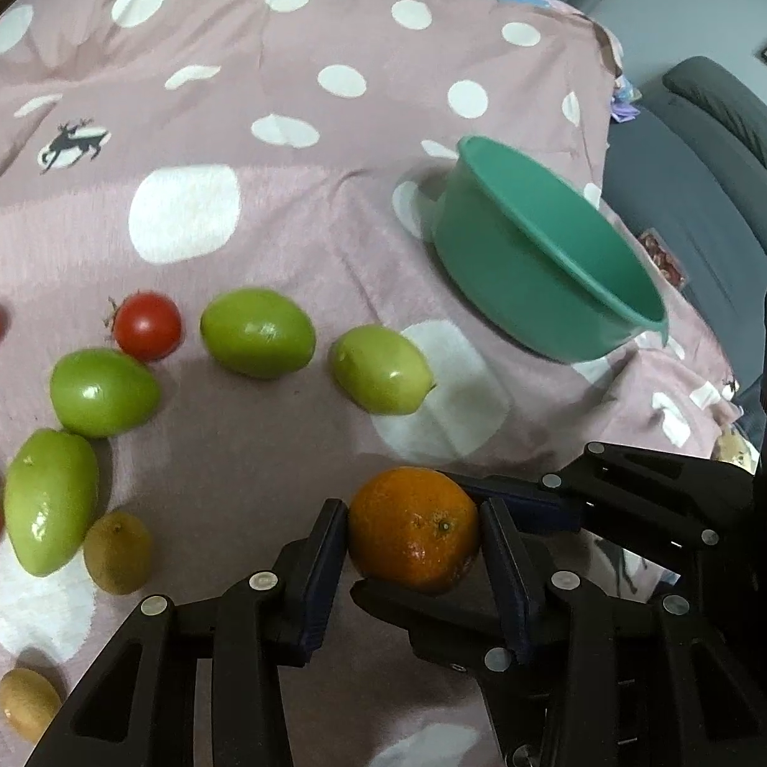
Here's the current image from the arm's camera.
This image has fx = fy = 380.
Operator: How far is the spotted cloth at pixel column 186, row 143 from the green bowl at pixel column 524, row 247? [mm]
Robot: 267 mm
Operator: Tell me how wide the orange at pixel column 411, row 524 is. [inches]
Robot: 1.6 in
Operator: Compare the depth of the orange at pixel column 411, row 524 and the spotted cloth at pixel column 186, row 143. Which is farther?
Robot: The spotted cloth
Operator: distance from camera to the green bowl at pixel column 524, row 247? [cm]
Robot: 18.4 cm
